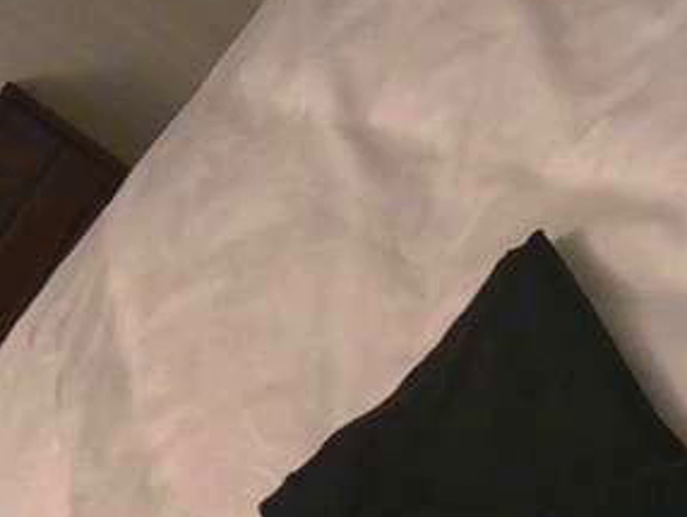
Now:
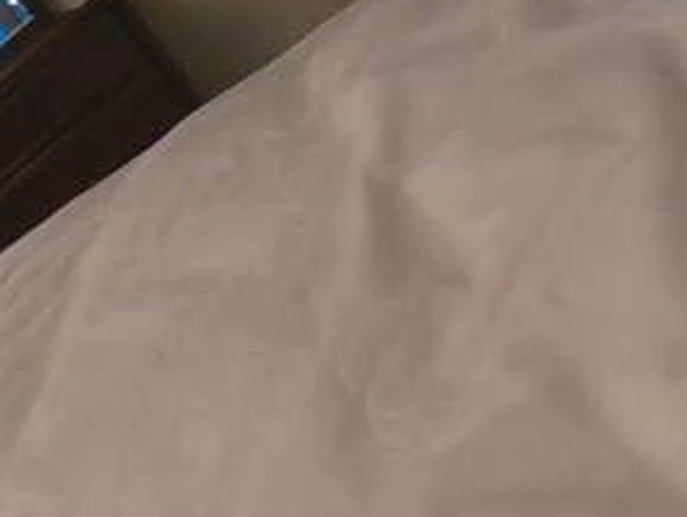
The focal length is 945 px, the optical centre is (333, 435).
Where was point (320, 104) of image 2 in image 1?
[267, 102]
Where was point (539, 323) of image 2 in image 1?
[492, 152]
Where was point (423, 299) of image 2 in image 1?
[412, 176]
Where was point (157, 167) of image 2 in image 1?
[134, 205]
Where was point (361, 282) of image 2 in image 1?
[365, 185]
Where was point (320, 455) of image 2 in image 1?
[382, 284]
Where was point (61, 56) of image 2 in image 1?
out of view
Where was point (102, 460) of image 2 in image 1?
[222, 367]
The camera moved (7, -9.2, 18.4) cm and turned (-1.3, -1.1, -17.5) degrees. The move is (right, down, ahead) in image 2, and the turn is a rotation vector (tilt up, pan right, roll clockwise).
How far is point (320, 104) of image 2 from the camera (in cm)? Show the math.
Match in image 1: (267, 102)
Lens distortion: small
Without the rotation = (267, 102) rotated by (1.3, 1.1, 17.5) degrees = (392, 76)
Shift in x = 392 - 320 = 72 px
Pixels from centre = 392 - 333 = 59 px
Depth = (focal length × move right - pixels from centre × move ahead) / shift = (945 × 7 - 59 × 18.4) / 72 = (6615 - 1085.6) / 72 = 5529.4 / 72 = 76.8 cm
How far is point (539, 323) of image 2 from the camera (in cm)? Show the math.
Match in image 1: (492, 152)
Lens distortion: small
Without the rotation = (492, 152) rotated by (1.3, 1.1, 17.5) degrees = (594, 192)
Shift in y = 192 - 323 = -131 px
Pixels from centre = 192 - 435 = -243 px
Depth = (focal length × move down - pixels from centre × move ahead) / shift = (945 × (-9.2) - (-243) × 18.4) / (-131) = (-8694 - (-4471.2)) / (-131) = -4222.8 / (-131) = 32.2 cm
